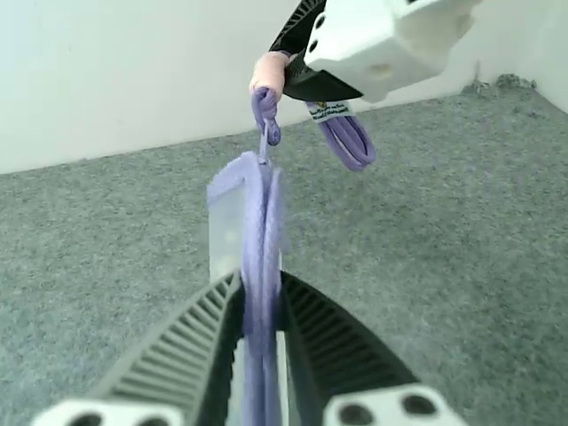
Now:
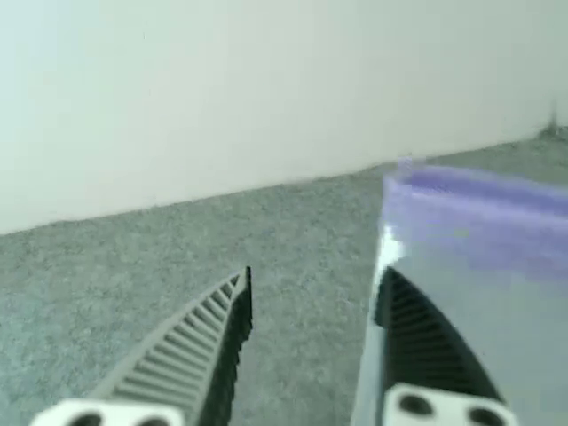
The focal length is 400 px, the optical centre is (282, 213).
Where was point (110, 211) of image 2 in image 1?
[33, 165]
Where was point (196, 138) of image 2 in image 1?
[124, 88]
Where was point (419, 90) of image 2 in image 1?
hidden
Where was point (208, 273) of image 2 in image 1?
[142, 230]
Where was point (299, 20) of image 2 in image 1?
out of view
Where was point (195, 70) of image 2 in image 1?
[119, 14]
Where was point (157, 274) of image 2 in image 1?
[89, 232]
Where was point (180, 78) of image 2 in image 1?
[103, 22]
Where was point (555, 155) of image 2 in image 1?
[475, 112]
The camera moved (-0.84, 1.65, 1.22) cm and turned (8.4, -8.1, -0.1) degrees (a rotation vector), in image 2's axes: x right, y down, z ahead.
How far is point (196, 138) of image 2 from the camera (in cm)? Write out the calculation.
Same point in image 1: (124, 88)
Lens distortion: small
With the camera's turn undone = (124, 88) rotated by (-8.4, 8.1, 0.1) degrees = (191, 154)
Shift in y = 154 - 138 = 16 px
Pixels from centre = 154 - 213 = -59 px
Depth = (focal length * move down - pixels from centre * move ahead) / shift = (400 * 1.65 - (-59) * 1.22) / 16 = (660 - (-71.98)) / 16 = 731.98 / 16 = 45.7 cm
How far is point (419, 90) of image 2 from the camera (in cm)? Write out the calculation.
Same point in image 1: hidden, so can't triangulate
Depth by eye ~ 51.9 cm
